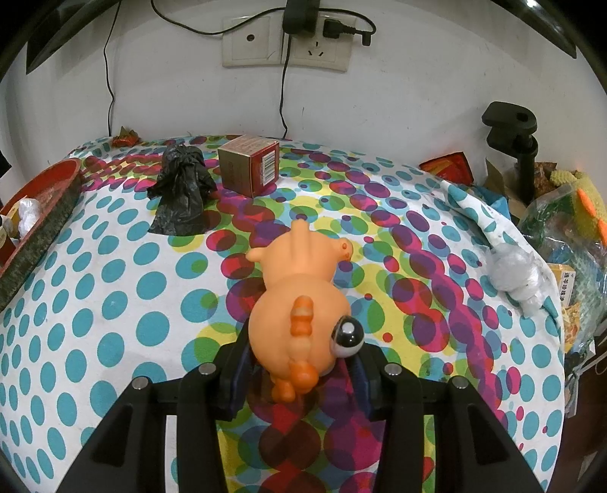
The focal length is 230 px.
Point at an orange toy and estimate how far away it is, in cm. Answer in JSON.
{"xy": [302, 325], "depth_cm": 7.8}
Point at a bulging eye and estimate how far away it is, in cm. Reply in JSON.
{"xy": [348, 332], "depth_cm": 8.0}
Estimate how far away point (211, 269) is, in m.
0.153
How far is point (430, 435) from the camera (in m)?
0.088
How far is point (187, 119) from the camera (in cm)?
29.6
